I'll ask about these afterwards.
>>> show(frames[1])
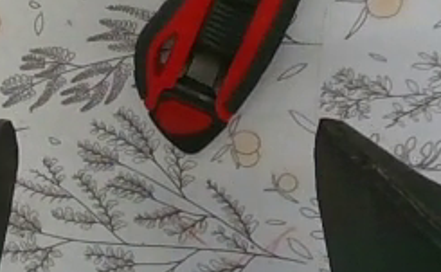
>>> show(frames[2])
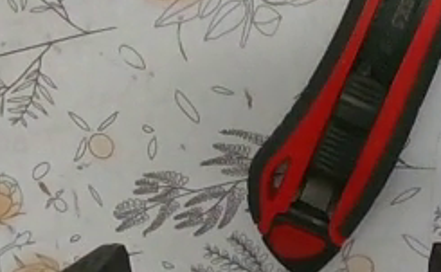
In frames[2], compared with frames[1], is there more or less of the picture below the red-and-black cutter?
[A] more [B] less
B
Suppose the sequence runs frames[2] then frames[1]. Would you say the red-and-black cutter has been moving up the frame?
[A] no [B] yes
B
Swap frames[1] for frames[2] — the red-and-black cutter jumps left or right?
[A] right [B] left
A
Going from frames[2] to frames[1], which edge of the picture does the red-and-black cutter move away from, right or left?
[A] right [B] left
A
